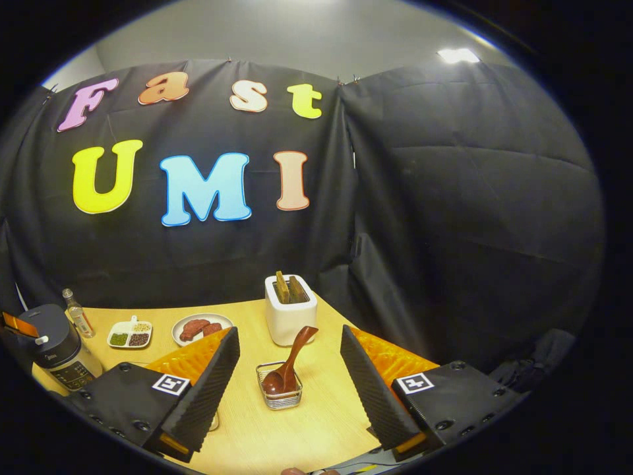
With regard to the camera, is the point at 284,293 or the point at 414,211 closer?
the point at 284,293

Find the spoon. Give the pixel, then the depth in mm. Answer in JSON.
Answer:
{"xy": [288, 369], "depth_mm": 330}

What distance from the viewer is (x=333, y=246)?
1.088 m

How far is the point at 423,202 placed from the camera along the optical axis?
81.9 cm

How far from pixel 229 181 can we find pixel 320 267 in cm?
65.5

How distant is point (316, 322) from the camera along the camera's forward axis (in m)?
0.663

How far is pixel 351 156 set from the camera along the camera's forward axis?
1.082 m

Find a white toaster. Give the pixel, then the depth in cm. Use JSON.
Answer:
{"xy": [290, 309], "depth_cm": 50.1}

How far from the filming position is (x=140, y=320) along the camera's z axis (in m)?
0.497

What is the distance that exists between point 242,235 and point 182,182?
0.353 metres

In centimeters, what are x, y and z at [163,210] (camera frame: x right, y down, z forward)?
(-56.1, -12.2, 62.9)

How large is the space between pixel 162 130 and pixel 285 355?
0.995 m

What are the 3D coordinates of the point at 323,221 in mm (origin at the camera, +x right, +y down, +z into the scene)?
(37, -90, 1079)

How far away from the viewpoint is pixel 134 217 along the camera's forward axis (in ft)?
1.823

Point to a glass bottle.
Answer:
[77,316]

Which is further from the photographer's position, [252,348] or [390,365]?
[252,348]

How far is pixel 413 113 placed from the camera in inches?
30.04

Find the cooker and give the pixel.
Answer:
(57, 357)

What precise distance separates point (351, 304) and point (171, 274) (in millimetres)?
880

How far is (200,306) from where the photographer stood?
0.753m

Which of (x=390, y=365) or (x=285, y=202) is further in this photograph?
(x=285, y=202)
